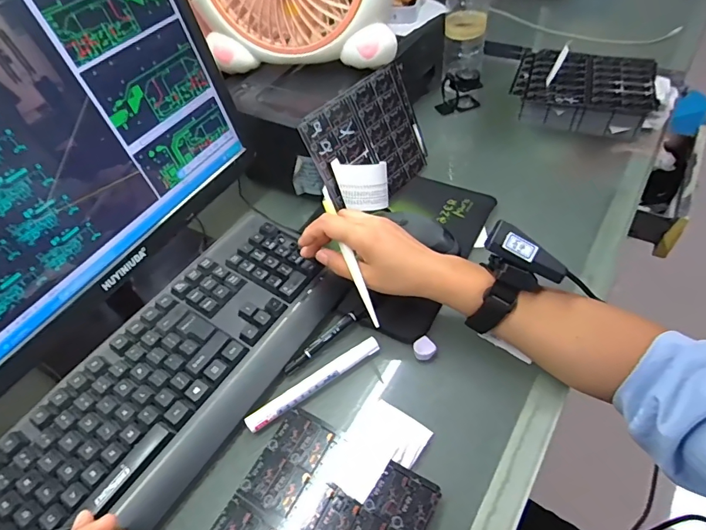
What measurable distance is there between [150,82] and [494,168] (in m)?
0.581

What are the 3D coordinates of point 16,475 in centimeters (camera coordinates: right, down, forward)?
(-27.4, 17.2, 35.9)

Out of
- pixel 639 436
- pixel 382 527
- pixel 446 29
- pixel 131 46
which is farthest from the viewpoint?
pixel 446 29

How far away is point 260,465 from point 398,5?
2.116 ft

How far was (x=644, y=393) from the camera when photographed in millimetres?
359

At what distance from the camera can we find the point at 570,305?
1.273 ft

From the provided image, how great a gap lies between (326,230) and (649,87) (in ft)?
1.782

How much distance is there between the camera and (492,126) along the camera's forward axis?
2.437ft

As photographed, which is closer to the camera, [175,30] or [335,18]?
[175,30]

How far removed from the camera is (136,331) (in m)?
0.440

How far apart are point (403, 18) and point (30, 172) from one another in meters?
0.545

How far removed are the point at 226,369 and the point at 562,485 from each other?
476mm

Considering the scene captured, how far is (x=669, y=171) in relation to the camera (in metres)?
0.751

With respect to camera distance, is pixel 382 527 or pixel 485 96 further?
pixel 485 96

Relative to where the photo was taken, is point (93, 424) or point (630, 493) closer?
point (93, 424)

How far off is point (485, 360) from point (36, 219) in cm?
42.7

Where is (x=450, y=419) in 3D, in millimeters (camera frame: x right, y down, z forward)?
(87, 139, 395)

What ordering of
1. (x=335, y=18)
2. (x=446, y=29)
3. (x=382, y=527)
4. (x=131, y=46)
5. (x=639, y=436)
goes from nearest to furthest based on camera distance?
(x=382, y=527) → (x=639, y=436) → (x=131, y=46) → (x=335, y=18) → (x=446, y=29)

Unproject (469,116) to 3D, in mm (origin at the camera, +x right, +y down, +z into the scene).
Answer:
(207, -262, 779)

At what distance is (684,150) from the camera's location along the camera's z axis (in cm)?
75.4

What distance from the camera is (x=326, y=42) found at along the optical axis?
54.8 cm

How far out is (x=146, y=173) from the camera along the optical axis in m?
0.452

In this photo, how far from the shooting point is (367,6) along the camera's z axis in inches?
20.19
